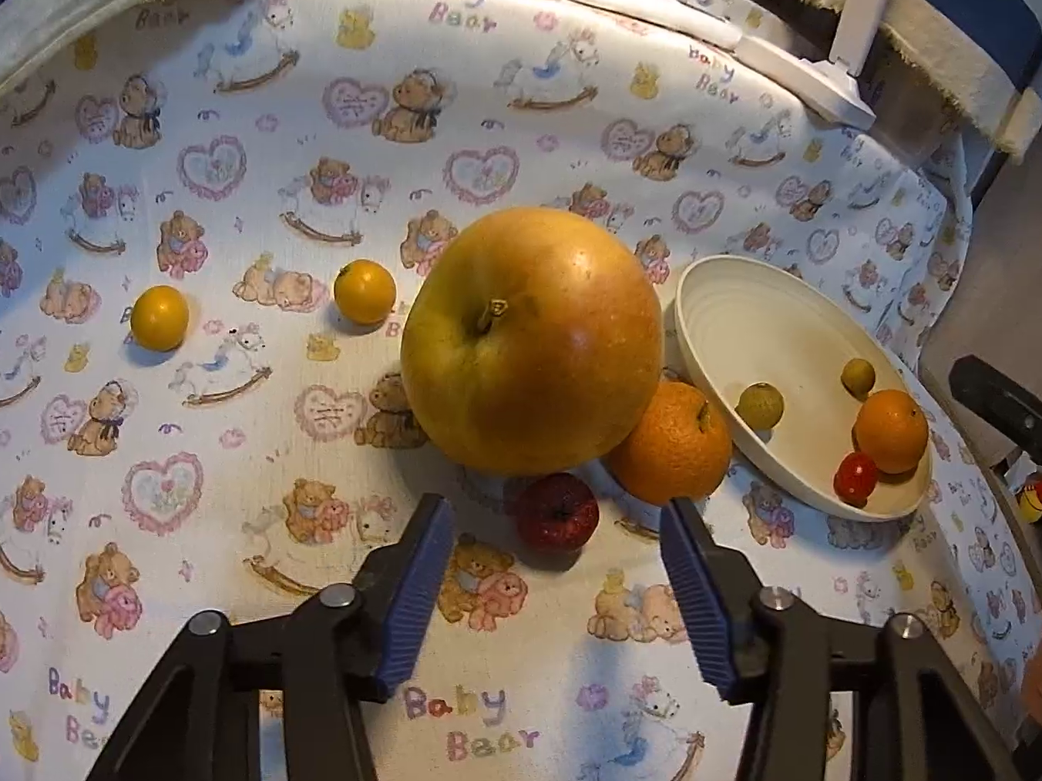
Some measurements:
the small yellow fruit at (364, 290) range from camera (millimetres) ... 186
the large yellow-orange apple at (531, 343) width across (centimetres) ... 7.9
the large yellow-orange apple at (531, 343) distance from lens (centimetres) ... 11.5
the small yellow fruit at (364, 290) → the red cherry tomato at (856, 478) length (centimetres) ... 25.0
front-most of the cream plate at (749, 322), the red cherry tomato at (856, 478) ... red cherry tomato
